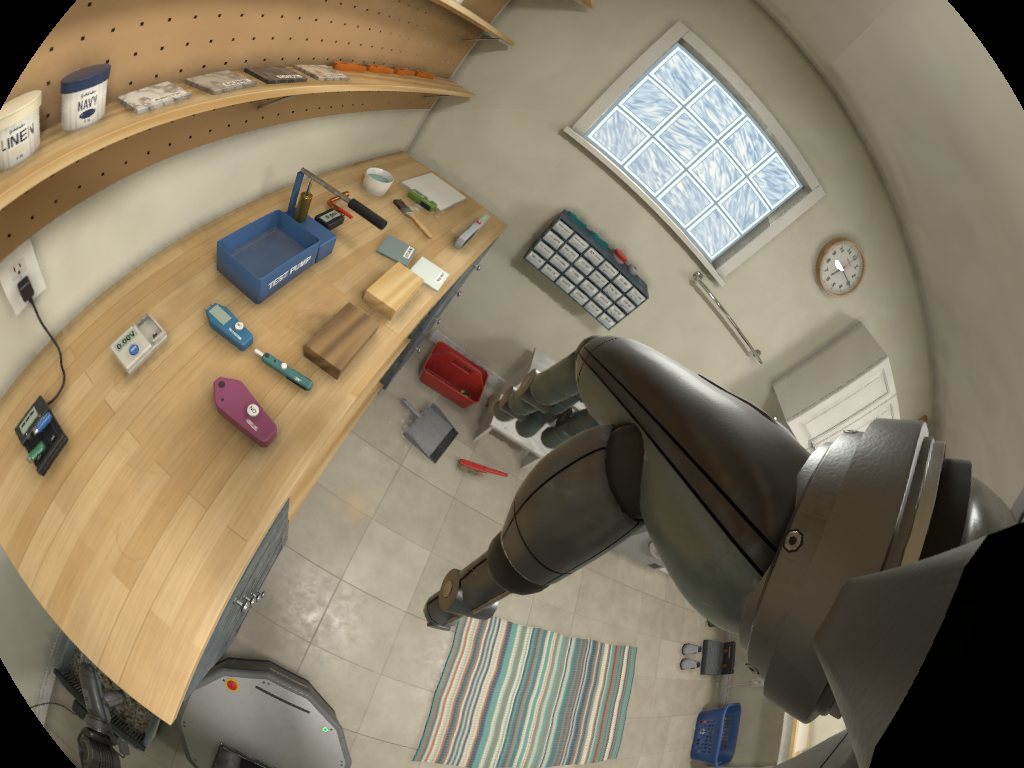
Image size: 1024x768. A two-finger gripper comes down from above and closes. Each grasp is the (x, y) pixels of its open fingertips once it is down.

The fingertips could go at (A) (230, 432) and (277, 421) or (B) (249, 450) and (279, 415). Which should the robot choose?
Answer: A

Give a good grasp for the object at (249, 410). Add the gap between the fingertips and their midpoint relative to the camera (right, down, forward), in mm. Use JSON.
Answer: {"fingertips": [[230, 433], [260, 398]], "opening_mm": 87, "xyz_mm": [-458, 54, 479]}

